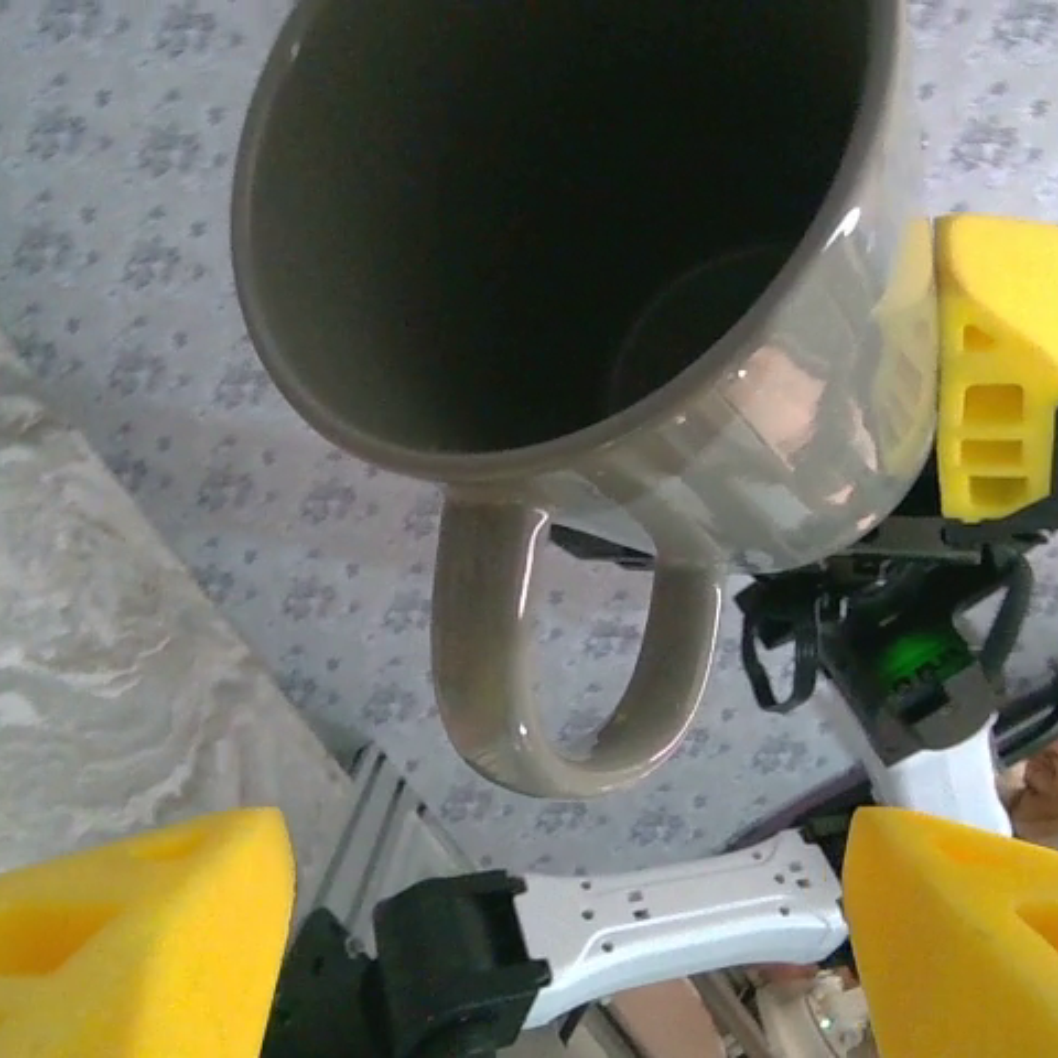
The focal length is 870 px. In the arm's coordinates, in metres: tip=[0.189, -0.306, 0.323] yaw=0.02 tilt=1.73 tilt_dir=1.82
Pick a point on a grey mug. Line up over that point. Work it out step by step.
Grey mug: at (585, 258)
Where the gripper would land: left of the image
Gap right in the image ≈ -0.058 m, ignoring height (the point only appears right of the landing spot because of the viewpoint)
Gap up in the image ≈ 0.093 m
Image right, in the arm's axes = (cos(yaw), sin(yaw)) = (cos(0.02), sin(0.02)) = (1.000, 0.020)
Image up, in the arm's axes = (-sin(yaw), cos(yaw)) = (-0.020, 1.000)
Move = gap right × image right + gap up × image up = -0.058 × (1.000, 0.020) + 0.093 × (-0.020, 1.000) = (-0.060, 0.092) m
Goal = tip + move = (0.189, -0.306) + (-0.060, 0.092) = (0.129, -0.214) m
Length of the move = √((-0.060)² + 0.092²) = 0.110 m
Lined up before the move (within 0.02 m)? 0.110 ≥ 0.02, so no
